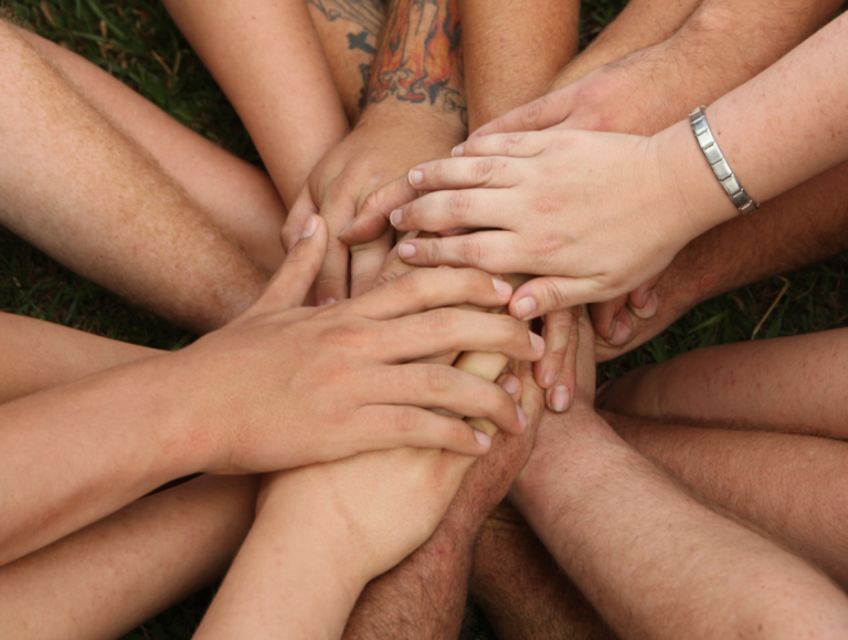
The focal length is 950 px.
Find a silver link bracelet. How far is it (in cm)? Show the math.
Pixel: (720, 163)
Endpoints: (692, 112), (749, 214)
Span in pixels = √((749 − 692)² + (214 − 112)²) = 117 px
True span ≈ 6.0 cm
Distance from the camera = focal length × true span ÷ span in pixels = 950 × 6.0 ÷ 117 = 48.7 cm
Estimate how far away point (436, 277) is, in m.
0.503
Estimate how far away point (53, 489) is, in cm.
43.0
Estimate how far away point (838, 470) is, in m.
0.490
